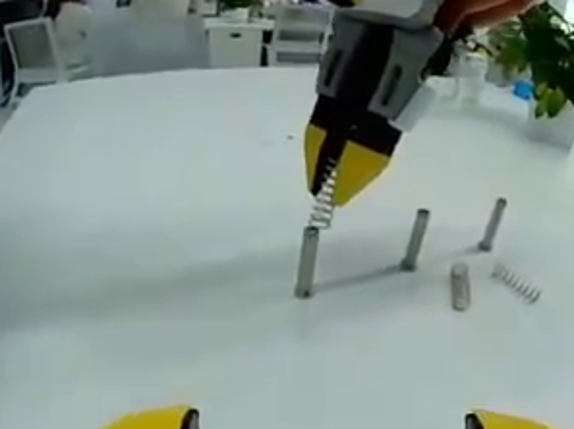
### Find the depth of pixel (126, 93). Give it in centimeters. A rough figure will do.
85 cm.

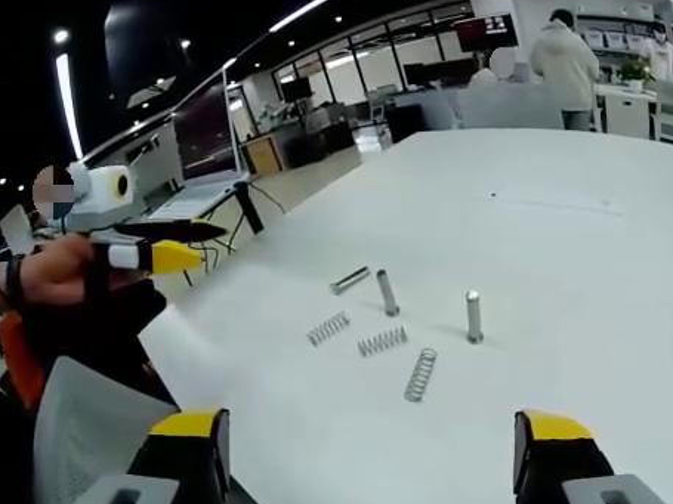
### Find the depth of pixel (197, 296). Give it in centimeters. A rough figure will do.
58 cm.

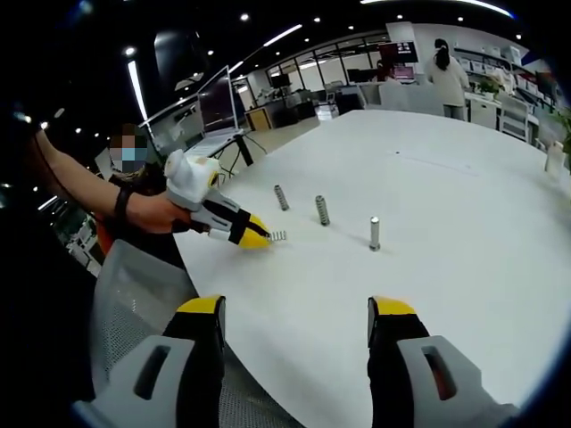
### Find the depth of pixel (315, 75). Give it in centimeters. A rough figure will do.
455 cm.

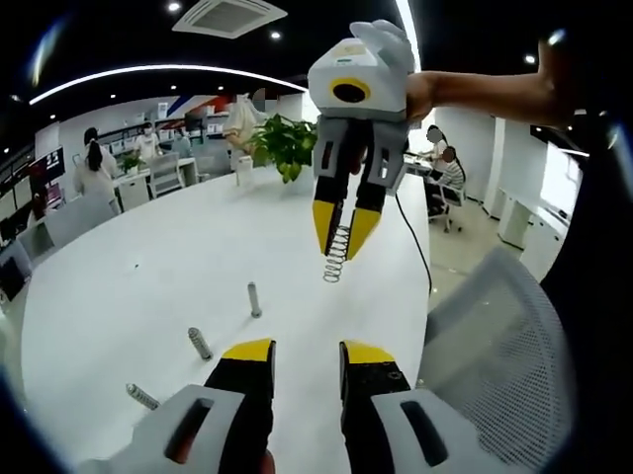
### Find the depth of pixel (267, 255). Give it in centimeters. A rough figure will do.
44 cm.

